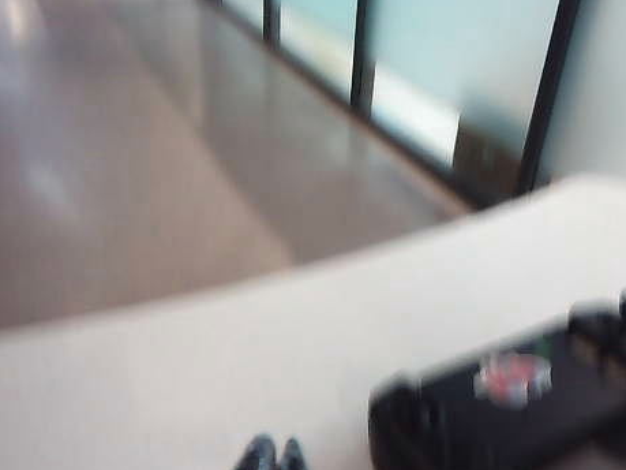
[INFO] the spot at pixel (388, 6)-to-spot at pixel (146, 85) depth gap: 0.52 meters
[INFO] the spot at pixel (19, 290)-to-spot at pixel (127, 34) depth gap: 1.68 meters
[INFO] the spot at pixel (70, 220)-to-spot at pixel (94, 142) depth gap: 0.41 meters
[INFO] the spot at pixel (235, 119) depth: 2.45 meters
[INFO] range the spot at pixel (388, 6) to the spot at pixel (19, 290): 1.49 meters
